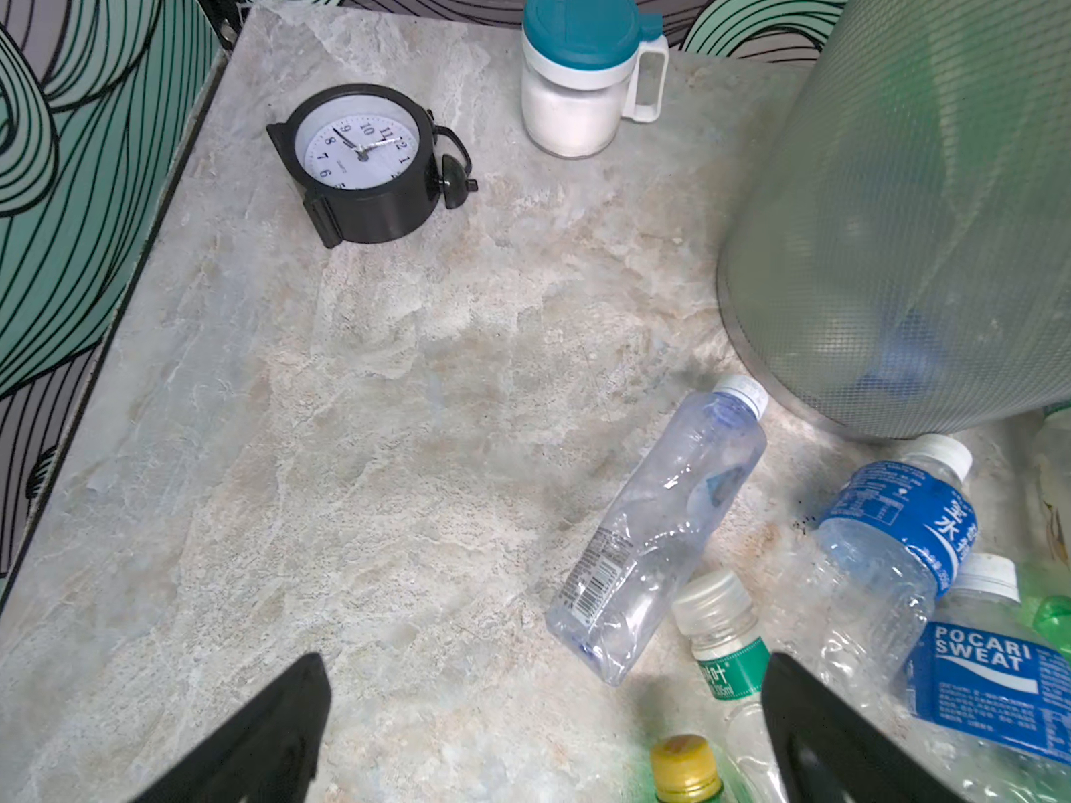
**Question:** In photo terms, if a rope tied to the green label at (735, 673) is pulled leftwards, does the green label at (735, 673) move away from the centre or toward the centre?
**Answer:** toward the centre

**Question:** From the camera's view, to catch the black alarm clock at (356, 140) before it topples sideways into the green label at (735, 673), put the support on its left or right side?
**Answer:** right

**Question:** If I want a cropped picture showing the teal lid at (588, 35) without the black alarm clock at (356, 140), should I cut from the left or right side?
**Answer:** left

